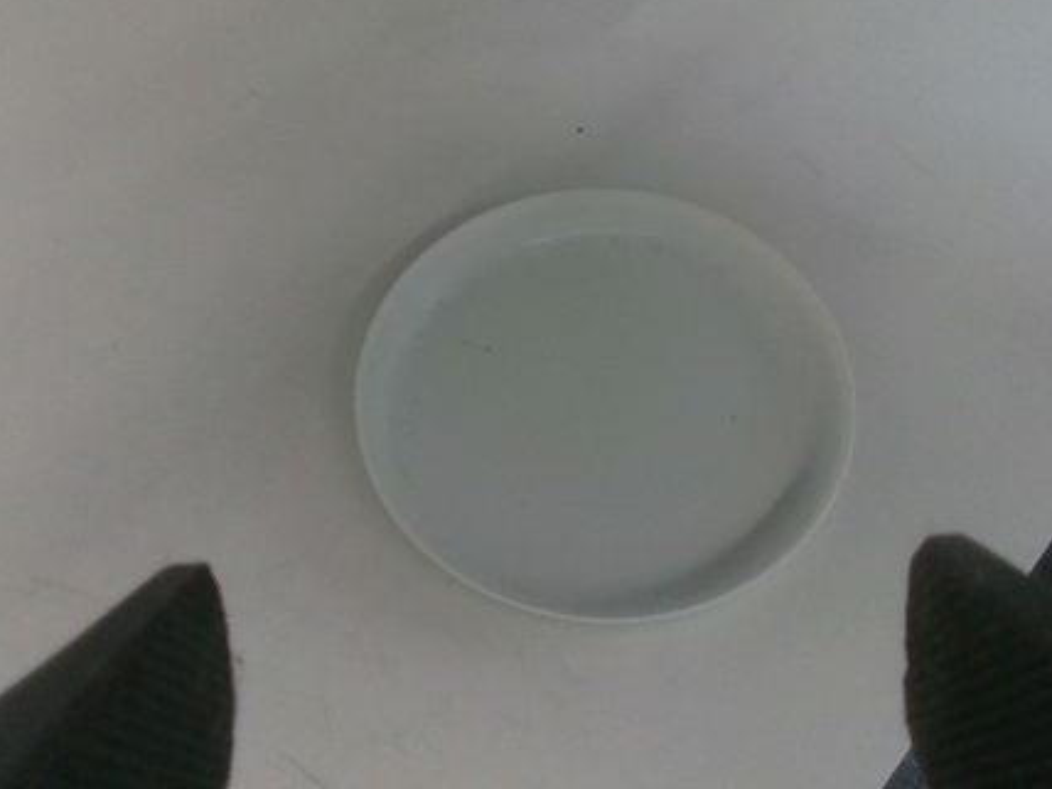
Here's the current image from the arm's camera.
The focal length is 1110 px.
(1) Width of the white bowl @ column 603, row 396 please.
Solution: approximately 18.9 cm
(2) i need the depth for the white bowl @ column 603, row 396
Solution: approximately 44.3 cm
